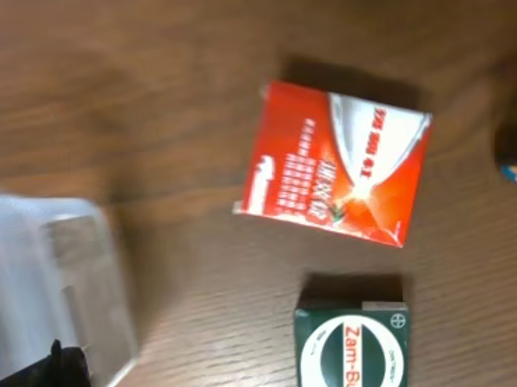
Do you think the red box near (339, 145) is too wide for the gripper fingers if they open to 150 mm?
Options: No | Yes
No

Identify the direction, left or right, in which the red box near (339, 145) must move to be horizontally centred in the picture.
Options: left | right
left

